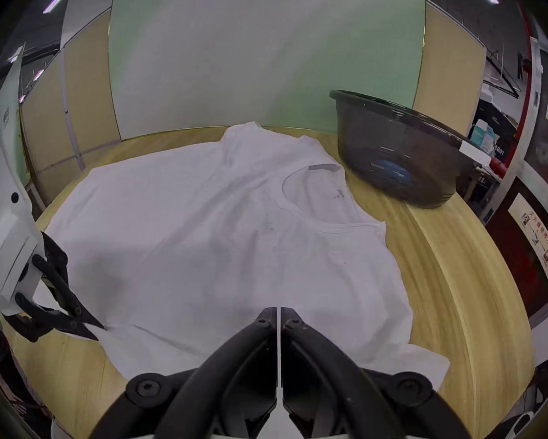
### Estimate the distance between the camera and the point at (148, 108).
20.8in.

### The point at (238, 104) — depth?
21.3in.

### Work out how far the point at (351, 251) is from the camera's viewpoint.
8.1in.

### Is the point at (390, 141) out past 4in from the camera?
Yes.

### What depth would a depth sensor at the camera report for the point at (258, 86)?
19.7in.

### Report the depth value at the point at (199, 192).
11.3in.

